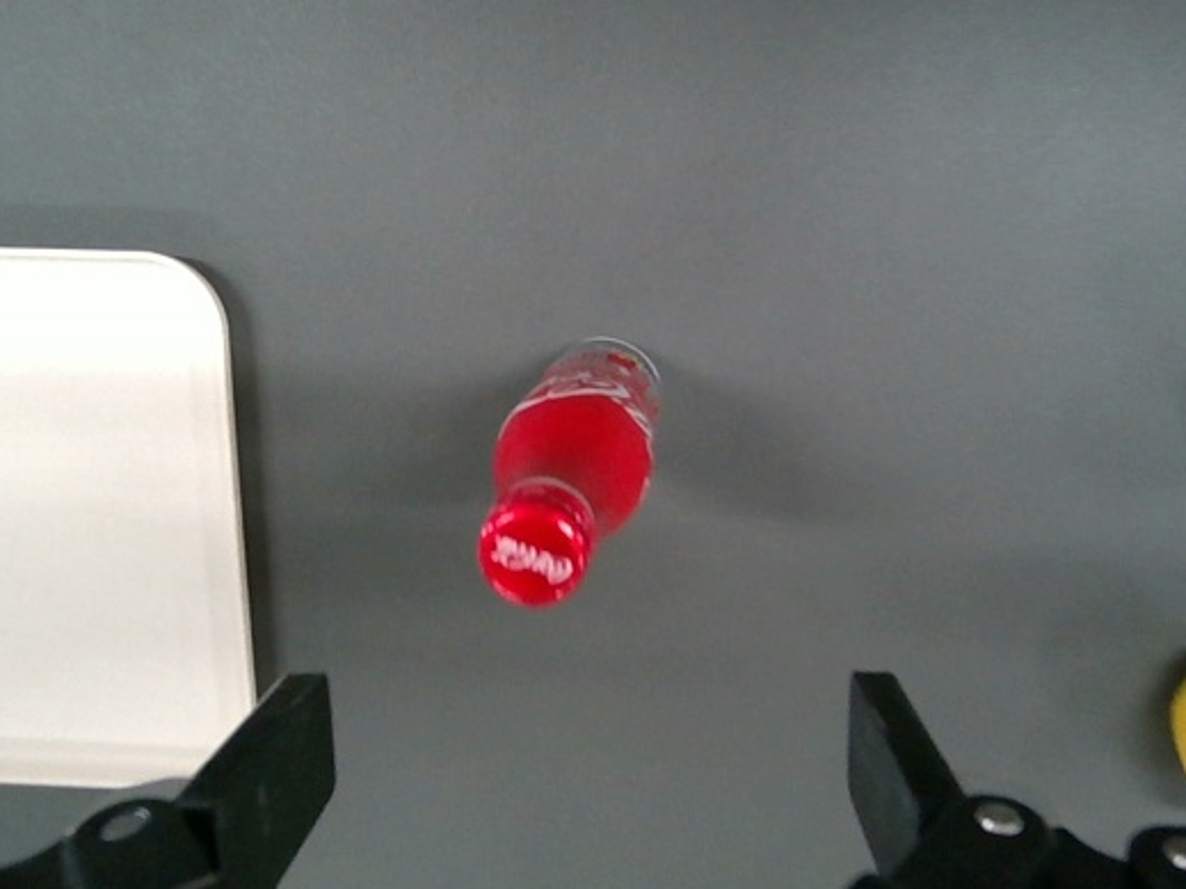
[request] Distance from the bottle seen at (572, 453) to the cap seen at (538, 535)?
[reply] 3.9 centimetres.
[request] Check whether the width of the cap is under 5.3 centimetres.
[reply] Yes.
